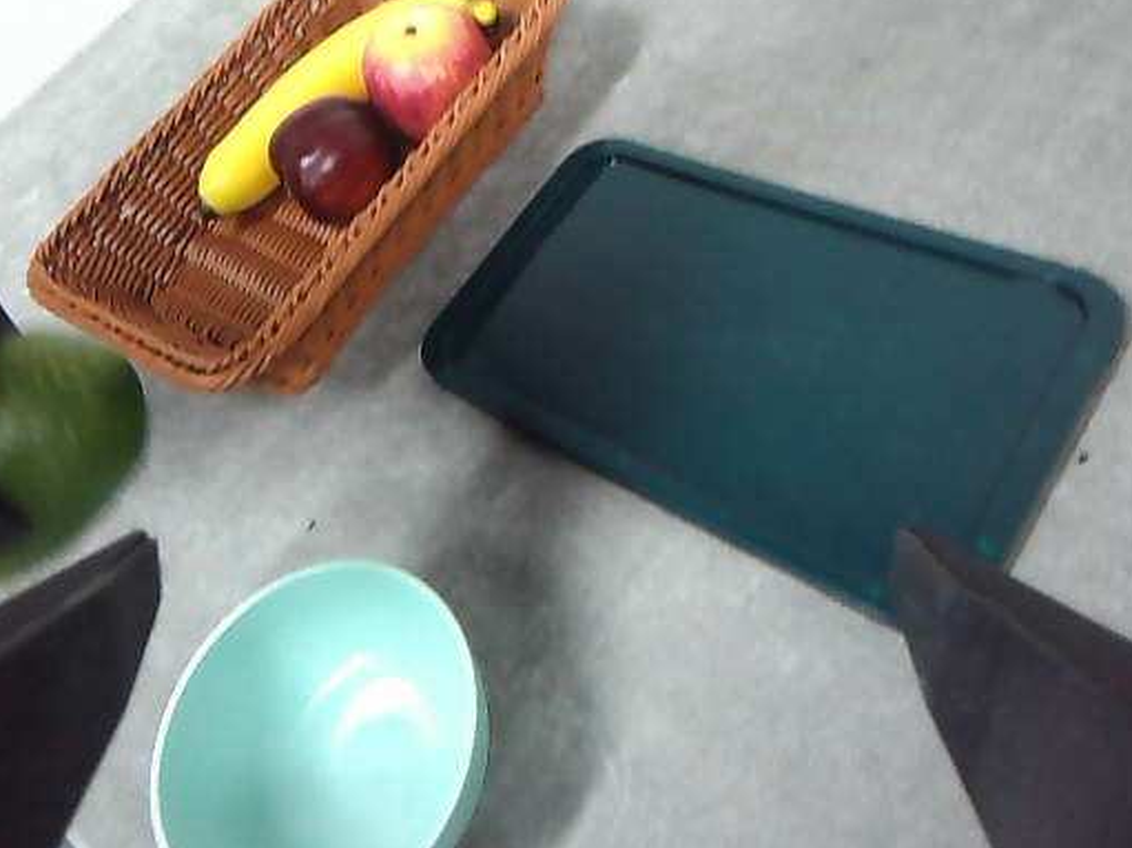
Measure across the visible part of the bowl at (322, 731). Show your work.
Real span ≈ 11.5 cm
Opposite edges: (167, 707), (484, 707)
Span in the image = 484 − 167 = 317 px
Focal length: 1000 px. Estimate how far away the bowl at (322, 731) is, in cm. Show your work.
Depth = focal length × real span ÷ span in the image = 1000 × 11.5 ÷ 317 = 36.3 cm
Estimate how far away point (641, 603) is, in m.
0.38
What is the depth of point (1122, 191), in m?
0.42
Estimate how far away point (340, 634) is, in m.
0.39
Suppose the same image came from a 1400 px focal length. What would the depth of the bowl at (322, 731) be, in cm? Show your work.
Depth = focal length × real span ÷ span in the image = 1400 × 11.5 ÷ 317 = 50.8 cm
